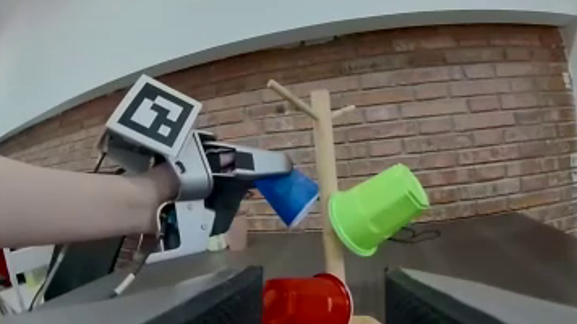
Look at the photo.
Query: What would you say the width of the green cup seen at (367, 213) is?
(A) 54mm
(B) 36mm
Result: A
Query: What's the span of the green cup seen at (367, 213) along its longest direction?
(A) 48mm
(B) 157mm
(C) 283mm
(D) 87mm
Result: D
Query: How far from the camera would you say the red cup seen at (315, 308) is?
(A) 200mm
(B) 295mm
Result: A
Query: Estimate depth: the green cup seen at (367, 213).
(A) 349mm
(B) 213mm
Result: B
